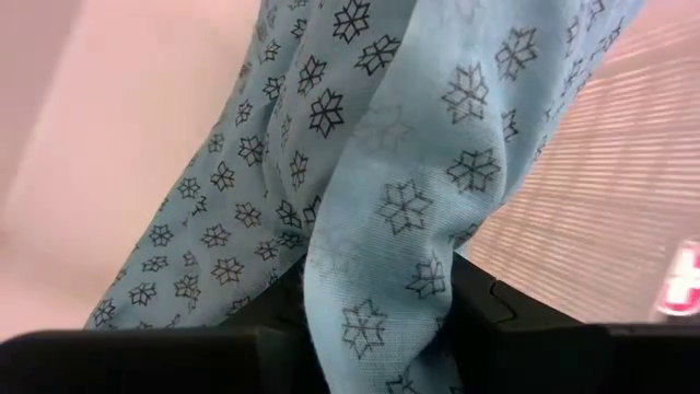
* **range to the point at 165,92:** 26.2 cm
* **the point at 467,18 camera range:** 7.4 cm
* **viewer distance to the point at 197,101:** 26.6 cm
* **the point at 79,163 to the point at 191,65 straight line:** 10.8 cm
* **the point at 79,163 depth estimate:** 25.6 cm
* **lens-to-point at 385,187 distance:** 7.2 cm
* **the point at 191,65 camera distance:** 26.3 cm
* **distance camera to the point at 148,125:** 26.2 cm
